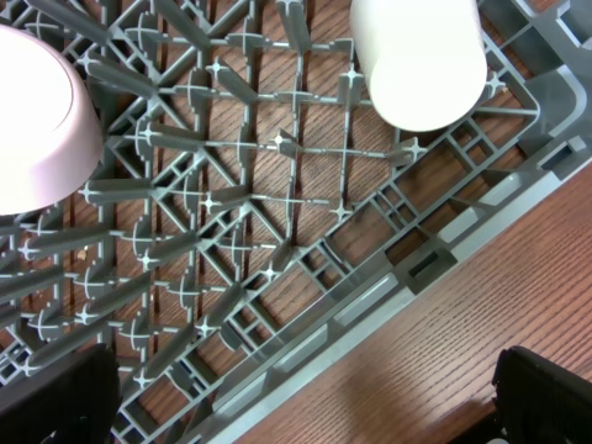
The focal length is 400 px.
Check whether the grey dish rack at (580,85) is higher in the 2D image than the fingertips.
yes
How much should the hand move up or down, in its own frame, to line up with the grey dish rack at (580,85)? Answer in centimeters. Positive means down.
-4.6
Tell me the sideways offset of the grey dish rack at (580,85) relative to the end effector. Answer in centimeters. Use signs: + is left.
-16.0
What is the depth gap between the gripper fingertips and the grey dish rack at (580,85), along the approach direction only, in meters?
0.175
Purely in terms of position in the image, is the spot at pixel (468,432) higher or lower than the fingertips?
lower
